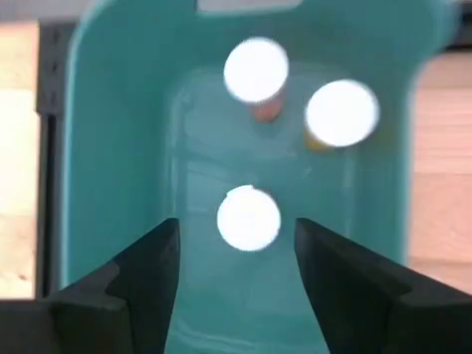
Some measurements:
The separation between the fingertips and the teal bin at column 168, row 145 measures 10.9 cm.
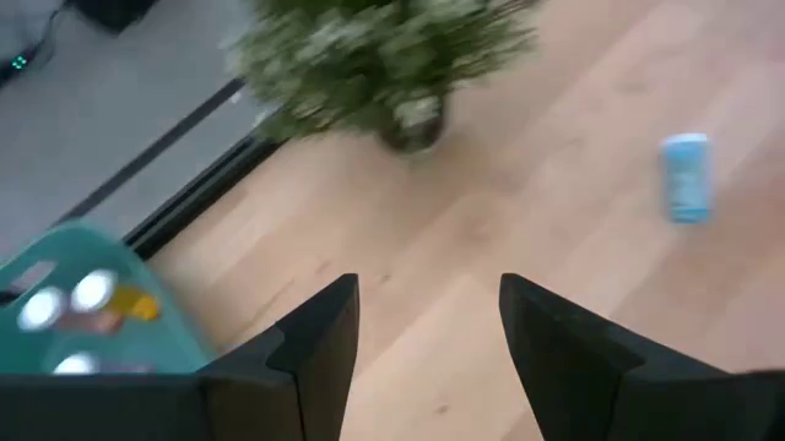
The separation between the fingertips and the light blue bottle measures 27.8 cm.
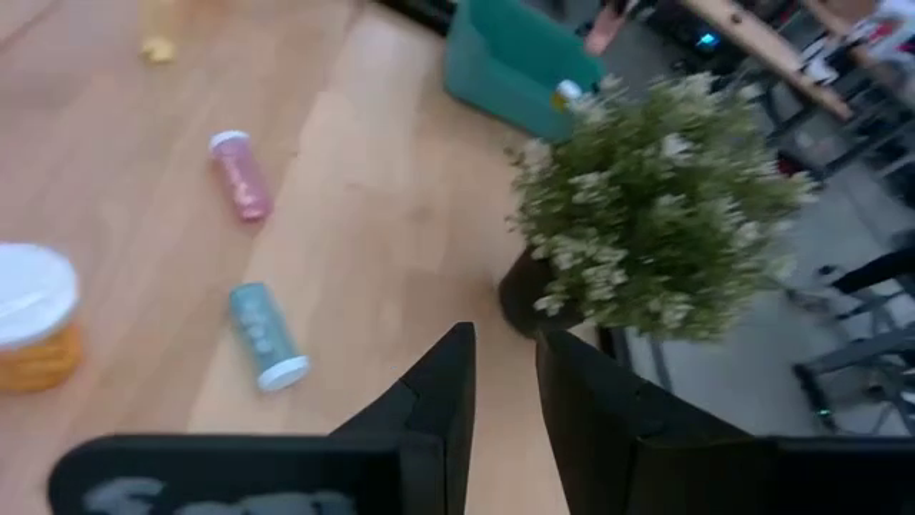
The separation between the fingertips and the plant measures 17.6 cm.
